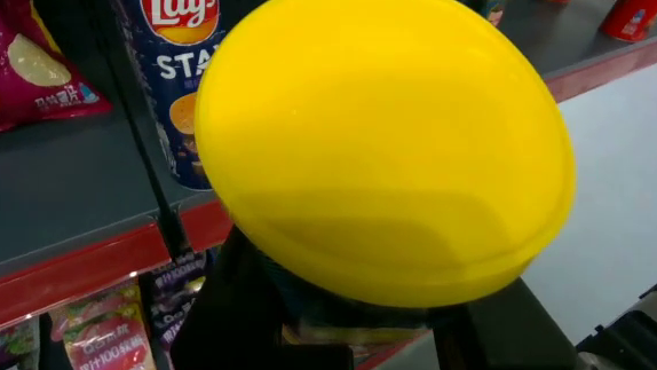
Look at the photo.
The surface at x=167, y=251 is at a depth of 0.310 metres.
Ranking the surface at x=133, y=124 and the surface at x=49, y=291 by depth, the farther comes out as the surface at x=133, y=124.
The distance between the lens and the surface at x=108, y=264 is 0.291 metres.
